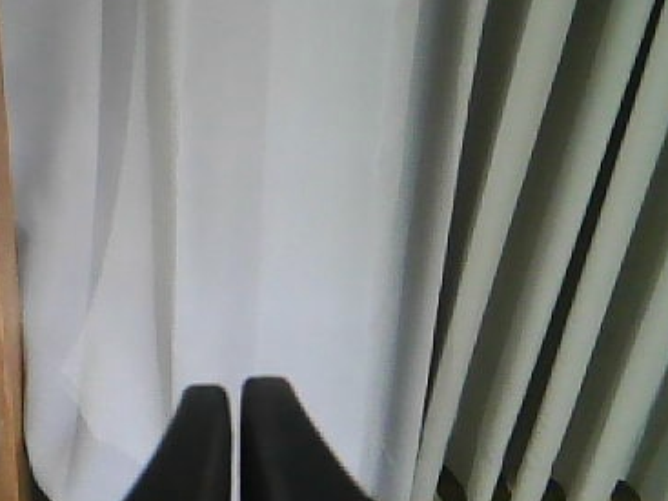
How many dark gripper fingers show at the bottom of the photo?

Two

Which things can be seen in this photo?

A sheer white curtain, a thicker pale pleated curtain, a strip of brown along the left edge, and dark gripper fingers.

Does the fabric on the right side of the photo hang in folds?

Yes, it does

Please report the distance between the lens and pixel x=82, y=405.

About 99.8 cm.

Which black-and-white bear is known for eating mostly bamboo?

The giant panda

